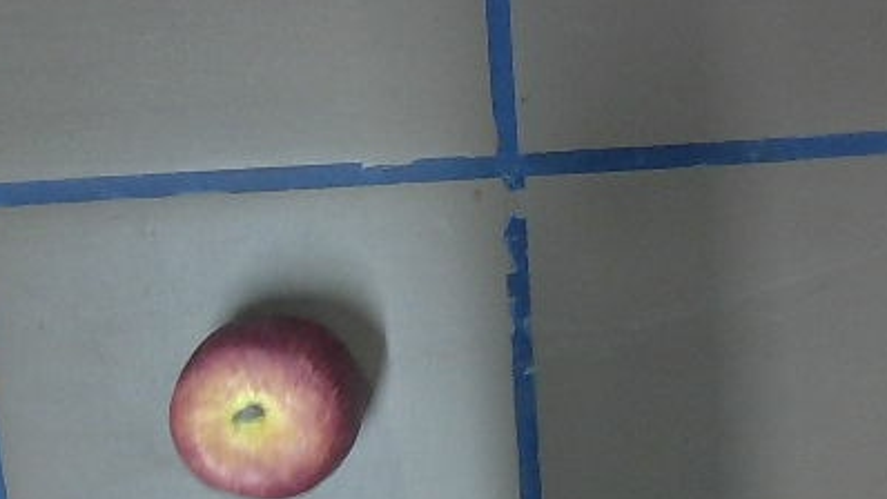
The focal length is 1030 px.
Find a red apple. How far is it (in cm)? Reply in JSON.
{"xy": [268, 395], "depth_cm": 40.0}
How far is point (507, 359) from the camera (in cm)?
45.8
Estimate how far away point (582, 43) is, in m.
0.43
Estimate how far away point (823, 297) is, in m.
0.45
